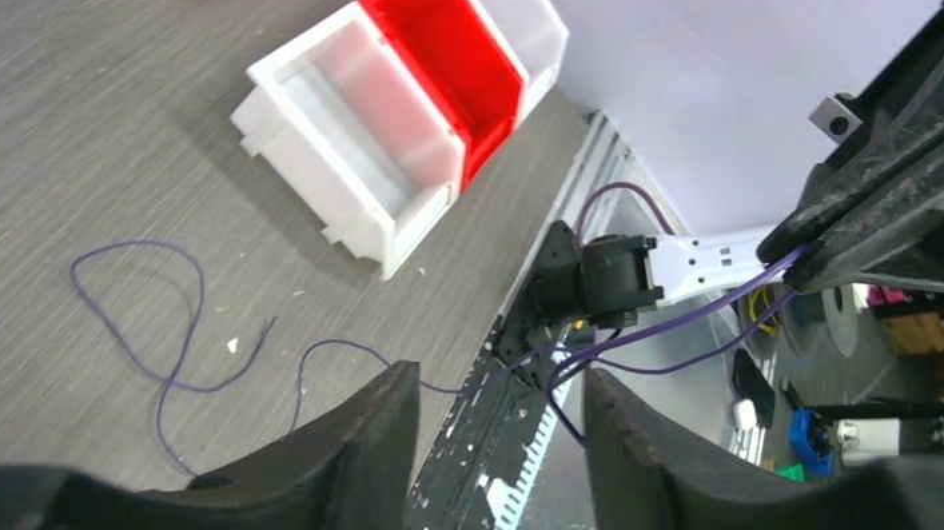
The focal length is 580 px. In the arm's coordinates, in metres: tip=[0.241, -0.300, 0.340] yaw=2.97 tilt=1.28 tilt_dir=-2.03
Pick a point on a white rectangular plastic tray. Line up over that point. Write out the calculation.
White rectangular plastic tray: at (339, 120)
Spot straight below the gripper: (172, 430)
Offset right in the image ≈ 0.091 m
Offset up in the image ≈ 0.271 m
Image right, in the arm's axes = (cos(yaw), sin(yaw)) = (cos(2.97), sin(2.97)) = (-0.985, 0.171)
Image up, in the arm's axes = (-sin(yaw), cos(yaw)) = (-0.171, -0.985)
Move = offset right × image right + offset up × image up = 0.091 × (-0.985, 0.171) + 0.271 × (-0.171, -0.985) = (-0.136, -0.251) m
Target = tip + move = (0.241, -0.300) + (-0.136, -0.251) = (0.105, -0.551) m
Length of the move = √((-0.136)² + (-0.251)²) = 0.285 m
Lined up already (within 0.02 m)? 0.285 ≥ 0.02, so no
